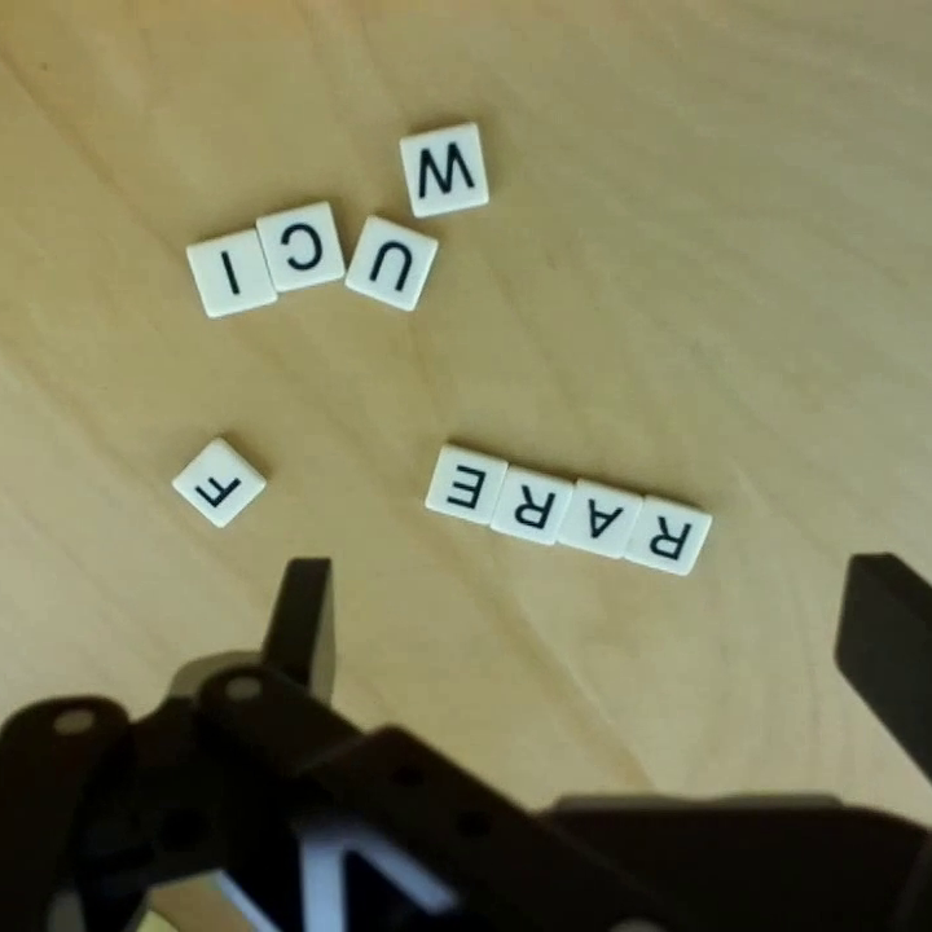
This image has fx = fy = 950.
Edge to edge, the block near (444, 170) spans 1.9 centimetres.
